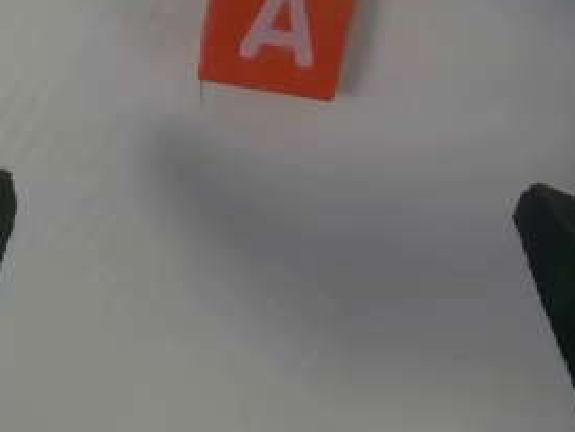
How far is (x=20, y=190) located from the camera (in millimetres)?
167

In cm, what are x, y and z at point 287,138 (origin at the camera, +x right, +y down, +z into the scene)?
(0.0, -1.9, 16.7)

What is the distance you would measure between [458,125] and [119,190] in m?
0.084

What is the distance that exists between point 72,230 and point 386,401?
3.83 inches

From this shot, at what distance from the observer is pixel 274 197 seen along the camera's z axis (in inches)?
6.76

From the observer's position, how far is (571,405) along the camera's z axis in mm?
195

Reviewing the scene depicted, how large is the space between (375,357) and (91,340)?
0.077 m

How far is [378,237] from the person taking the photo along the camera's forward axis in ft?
0.579

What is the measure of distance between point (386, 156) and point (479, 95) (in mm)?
25

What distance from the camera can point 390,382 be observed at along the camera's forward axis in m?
0.190

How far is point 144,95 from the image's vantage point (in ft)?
0.530

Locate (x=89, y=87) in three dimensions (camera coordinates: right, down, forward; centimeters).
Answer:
(-4.8, -3.1, 16.0)

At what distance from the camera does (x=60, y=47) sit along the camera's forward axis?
0.157 m

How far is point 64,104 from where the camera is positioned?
16.1 cm

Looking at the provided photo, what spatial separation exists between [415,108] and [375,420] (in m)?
0.087

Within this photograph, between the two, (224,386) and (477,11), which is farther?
(224,386)

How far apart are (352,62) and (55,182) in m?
0.078

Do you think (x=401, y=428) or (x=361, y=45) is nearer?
(x=361, y=45)

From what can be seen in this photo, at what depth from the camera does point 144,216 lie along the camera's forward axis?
17.1 cm

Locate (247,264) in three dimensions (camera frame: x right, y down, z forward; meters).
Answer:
(-0.011, 0.013, 0.177)

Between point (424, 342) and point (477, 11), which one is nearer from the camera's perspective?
point (477, 11)
